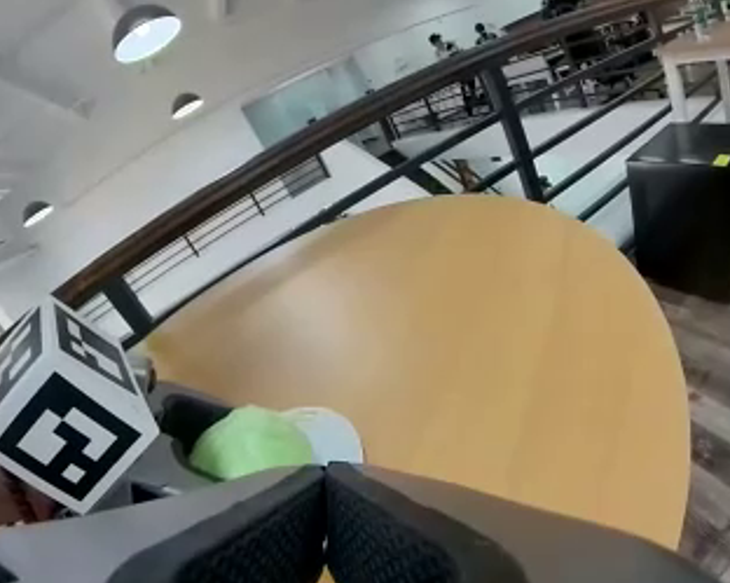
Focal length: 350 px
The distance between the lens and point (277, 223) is 576 cm.
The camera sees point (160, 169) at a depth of 536 cm.
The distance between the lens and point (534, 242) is 40 cm.
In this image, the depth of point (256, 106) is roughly 562 cm.
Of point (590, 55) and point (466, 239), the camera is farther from point (590, 55).
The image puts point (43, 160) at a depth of 434 cm.
